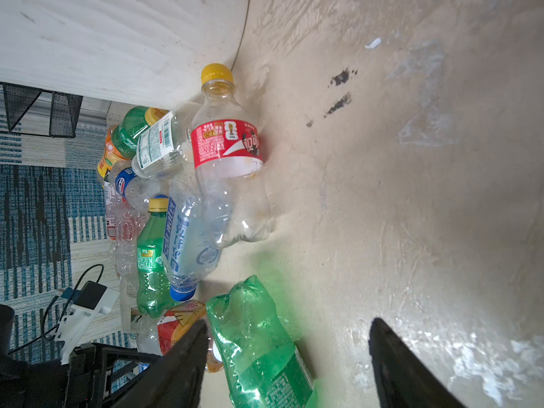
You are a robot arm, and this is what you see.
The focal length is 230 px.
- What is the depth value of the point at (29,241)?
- The point at (29,241) sits about 63.5 cm away.
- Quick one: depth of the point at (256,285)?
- Somewhere near 20.3 cm.
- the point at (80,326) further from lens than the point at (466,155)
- Yes.
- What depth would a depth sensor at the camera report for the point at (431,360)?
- Its depth is about 13.1 cm.
